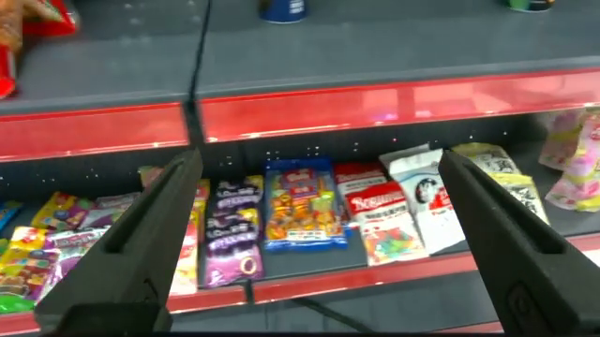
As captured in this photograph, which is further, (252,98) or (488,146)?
(488,146)

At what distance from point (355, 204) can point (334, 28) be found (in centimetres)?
37.5

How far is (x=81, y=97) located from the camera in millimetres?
275

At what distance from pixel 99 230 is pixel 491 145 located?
95.9cm

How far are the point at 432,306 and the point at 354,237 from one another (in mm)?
500

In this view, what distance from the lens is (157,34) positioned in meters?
0.375

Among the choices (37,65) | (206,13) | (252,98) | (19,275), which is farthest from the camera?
(19,275)

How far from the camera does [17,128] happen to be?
0.887ft

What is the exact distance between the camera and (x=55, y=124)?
27.2 cm

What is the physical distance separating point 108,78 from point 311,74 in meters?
0.201

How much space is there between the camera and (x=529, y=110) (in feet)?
1.029

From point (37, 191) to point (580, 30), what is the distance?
1.029 metres

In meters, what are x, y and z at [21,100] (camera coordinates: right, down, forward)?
(-0.248, -0.068, 0.273)

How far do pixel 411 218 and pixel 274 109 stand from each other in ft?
1.511

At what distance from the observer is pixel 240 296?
58.0 centimetres

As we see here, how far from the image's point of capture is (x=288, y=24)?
1.256ft

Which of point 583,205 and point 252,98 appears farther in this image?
point 583,205

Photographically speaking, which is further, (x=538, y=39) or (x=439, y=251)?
(x=439, y=251)

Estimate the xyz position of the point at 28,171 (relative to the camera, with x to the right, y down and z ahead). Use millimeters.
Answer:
(-602, -9, 680)

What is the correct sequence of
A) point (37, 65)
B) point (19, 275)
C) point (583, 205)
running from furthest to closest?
point (583, 205), point (19, 275), point (37, 65)

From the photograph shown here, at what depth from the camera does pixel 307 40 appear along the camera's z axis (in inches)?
13.79

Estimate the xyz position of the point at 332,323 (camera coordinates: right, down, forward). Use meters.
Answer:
(0.097, 0.434, 0.899)

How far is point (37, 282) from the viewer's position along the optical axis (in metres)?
0.579
